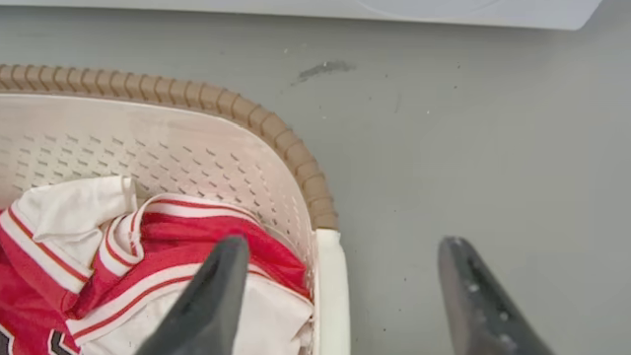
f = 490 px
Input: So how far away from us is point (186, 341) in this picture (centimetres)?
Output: 8.4 cm
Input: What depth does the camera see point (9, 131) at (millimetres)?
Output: 273 mm
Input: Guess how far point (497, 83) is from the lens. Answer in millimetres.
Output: 369 mm
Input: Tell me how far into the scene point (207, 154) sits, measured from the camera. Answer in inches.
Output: 10.2 in
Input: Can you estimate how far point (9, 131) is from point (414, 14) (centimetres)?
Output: 26.7 cm
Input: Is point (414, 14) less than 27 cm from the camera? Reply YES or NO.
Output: NO
